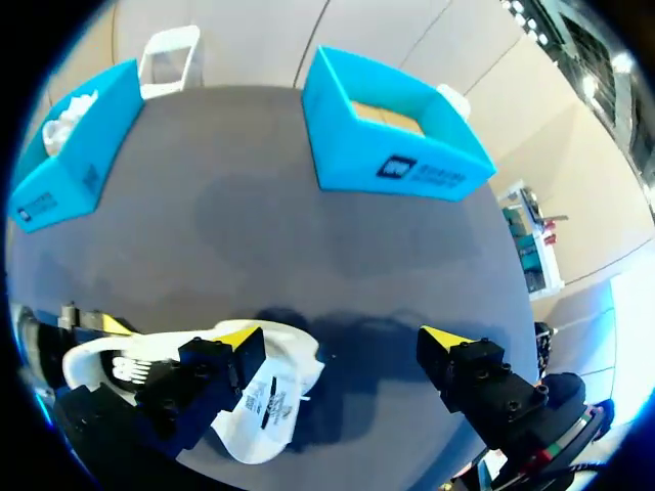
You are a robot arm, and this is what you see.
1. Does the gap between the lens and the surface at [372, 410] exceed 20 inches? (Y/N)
N
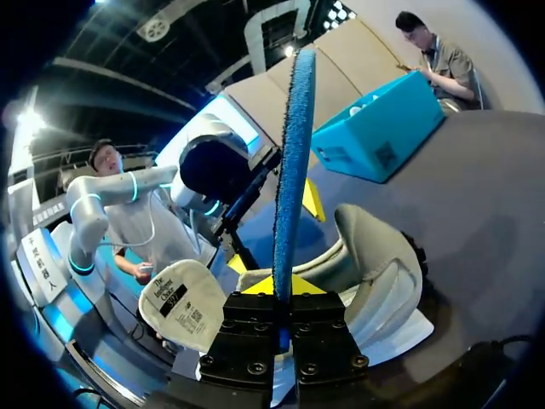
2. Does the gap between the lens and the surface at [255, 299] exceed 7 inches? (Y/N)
N
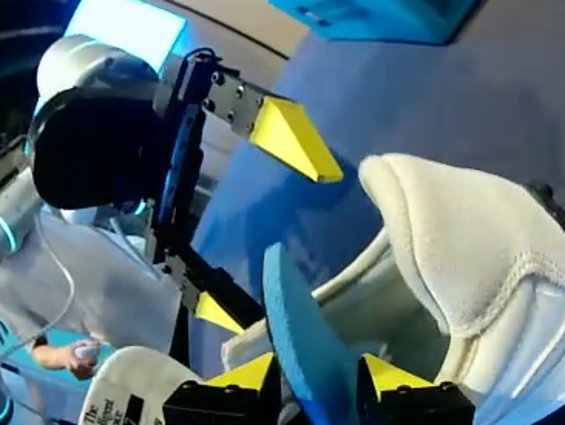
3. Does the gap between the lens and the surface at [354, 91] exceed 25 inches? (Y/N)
N
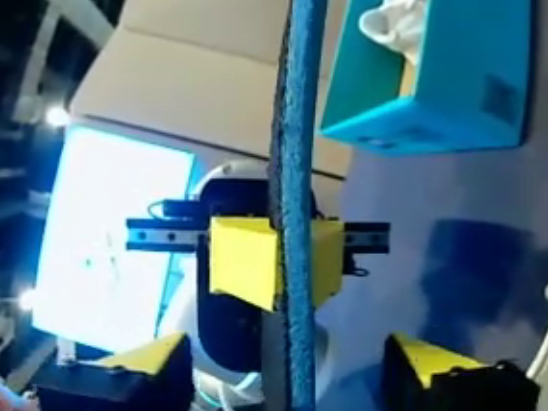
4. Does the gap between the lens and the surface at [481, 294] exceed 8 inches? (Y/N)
Y
